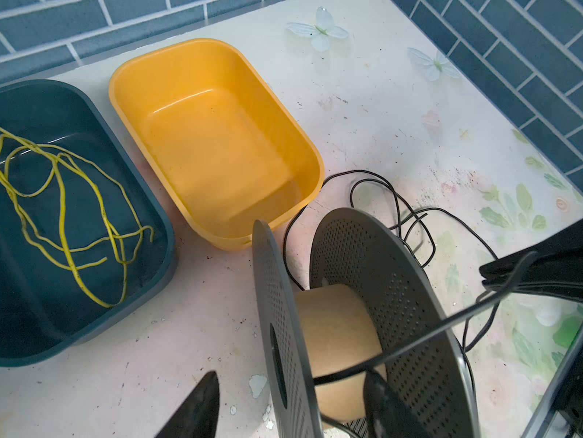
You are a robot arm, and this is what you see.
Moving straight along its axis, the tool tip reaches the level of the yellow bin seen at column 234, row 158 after 286 millimetres.
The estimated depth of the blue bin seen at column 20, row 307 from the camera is 234 millimetres.
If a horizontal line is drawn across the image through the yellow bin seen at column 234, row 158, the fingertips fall below it.
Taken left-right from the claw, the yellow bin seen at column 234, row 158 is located 71 millimetres left.
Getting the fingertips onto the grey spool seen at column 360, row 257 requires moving 49 millimetres right, 6 millimetres up and 76 millimetres forward.
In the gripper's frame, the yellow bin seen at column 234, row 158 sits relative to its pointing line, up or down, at 29 millimetres up.
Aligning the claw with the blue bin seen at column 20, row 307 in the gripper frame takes 255 millimetres left and 71 millimetres down.
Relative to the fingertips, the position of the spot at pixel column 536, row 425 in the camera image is lower.
